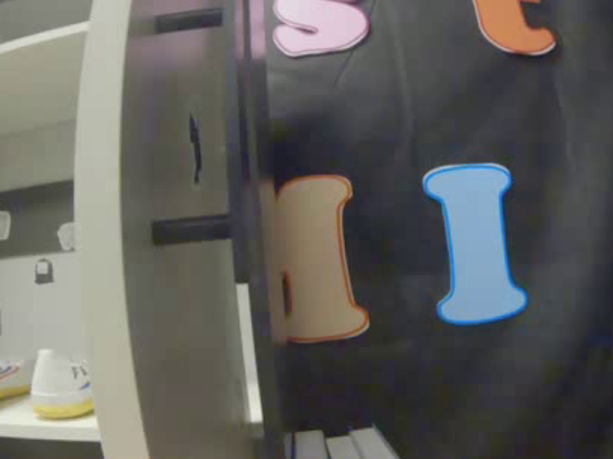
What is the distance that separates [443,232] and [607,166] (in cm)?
35.4

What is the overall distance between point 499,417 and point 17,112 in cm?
94.9

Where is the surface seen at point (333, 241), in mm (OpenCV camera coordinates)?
(44, 22, 783)

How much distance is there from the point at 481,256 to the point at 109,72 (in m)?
0.723

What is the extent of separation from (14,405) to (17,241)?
0.311 metres

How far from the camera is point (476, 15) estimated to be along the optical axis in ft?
2.767

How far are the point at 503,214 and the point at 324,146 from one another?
0.333 m

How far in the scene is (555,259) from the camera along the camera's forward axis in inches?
29.81

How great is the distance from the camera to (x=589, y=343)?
729mm

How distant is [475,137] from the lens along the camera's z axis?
31.53 inches

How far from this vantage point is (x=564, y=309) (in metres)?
0.741

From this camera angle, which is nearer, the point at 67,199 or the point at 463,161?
the point at 67,199

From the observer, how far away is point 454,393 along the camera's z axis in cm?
73.7

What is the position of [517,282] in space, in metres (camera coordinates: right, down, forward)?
(0.356, 0.094, 0.754)

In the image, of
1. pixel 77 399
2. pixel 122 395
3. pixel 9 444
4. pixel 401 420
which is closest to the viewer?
pixel 122 395

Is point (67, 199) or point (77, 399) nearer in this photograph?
point (77, 399)

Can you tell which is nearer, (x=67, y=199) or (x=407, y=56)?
(x=67, y=199)

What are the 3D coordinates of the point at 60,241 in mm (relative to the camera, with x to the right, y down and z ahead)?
(-358, 11, 640)

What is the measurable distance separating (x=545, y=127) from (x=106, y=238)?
0.861 meters

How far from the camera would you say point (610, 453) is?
70.5 centimetres

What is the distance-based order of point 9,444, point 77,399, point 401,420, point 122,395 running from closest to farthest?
point 122,395, point 77,399, point 9,444, point 401,420

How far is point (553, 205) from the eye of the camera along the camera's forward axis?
0.776 metres

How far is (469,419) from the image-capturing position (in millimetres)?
730
